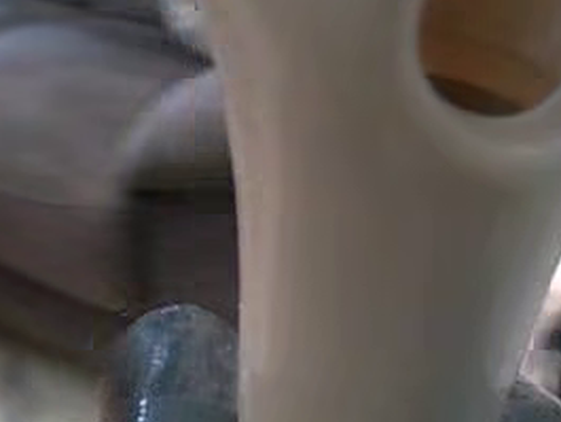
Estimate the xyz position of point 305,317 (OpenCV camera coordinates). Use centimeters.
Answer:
(0.2, 0.7, 5.9)

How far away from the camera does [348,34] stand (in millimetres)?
60

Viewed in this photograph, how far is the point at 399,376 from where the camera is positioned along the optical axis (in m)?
0.059

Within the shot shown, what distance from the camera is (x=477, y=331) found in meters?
0.059

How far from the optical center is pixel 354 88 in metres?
0.060

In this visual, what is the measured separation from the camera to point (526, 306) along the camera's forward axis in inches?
2.37

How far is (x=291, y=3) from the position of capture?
0.197 ft

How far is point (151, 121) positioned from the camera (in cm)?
88.3

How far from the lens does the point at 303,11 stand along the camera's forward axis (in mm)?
60

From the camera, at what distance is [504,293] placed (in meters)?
0.058
